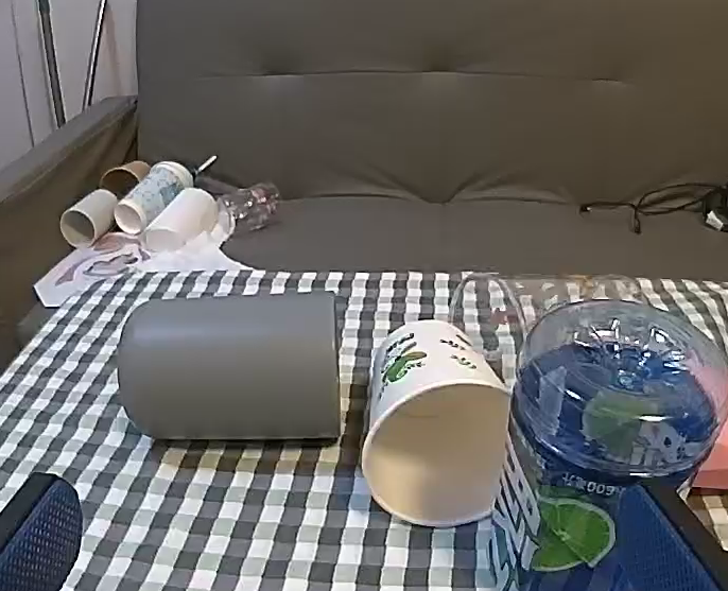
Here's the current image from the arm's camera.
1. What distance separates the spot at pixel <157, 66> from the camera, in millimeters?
roughly 1145 mm
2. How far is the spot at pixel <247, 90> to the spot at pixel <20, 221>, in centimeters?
roughly 47.2 cm
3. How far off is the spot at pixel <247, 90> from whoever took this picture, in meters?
roughly 1.133 m
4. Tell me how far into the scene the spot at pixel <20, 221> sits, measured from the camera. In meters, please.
roughly 0.884 m
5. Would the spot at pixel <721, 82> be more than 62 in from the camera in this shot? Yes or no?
no
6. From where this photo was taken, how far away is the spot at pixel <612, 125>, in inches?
roughly 42.4 in
